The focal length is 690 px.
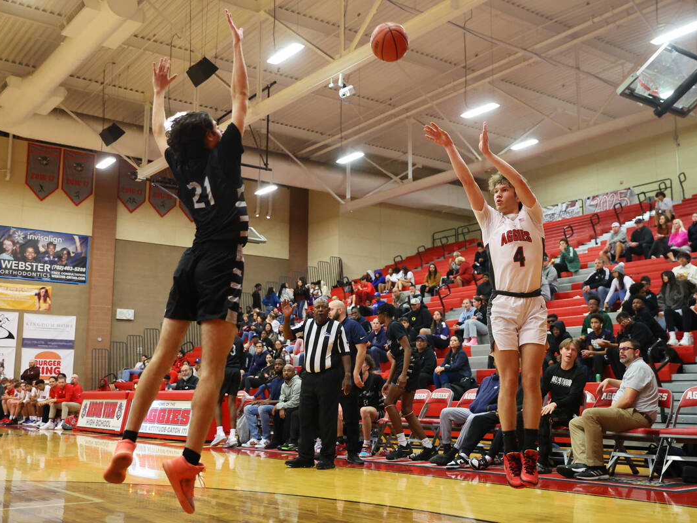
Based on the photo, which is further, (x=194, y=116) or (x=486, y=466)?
(x=486, y=466)

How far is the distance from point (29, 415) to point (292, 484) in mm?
14973

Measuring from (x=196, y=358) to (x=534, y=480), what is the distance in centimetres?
1845

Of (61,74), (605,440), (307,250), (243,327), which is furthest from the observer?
(307,250)

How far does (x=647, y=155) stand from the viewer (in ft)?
75.3

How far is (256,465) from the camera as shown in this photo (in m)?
7.53

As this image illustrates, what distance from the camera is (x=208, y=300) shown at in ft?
11.2

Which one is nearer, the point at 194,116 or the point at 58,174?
the point at 194,116

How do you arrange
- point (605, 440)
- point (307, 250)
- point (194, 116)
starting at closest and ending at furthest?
point (194, 116) < point (605, 440) < point (307, 250)

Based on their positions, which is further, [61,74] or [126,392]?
[61,74]

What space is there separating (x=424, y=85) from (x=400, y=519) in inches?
698

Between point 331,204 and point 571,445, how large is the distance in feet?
67.2

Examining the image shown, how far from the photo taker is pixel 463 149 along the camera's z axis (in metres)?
24.4

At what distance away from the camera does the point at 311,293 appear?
75.2 ft

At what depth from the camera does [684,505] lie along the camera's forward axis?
4849 mm

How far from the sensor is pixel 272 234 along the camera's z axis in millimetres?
26956

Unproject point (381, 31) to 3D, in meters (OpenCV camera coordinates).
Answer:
(0.41, -2.85, 8.60)

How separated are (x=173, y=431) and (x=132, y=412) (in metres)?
8.65

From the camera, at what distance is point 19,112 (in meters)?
18.3

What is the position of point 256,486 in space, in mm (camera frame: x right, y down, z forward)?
(-725, 1771, 5469)

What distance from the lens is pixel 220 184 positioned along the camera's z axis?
3545 mm

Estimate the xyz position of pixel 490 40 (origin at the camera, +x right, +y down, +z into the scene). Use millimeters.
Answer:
(3301, -5134, 16152)

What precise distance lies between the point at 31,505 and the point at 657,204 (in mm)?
16839
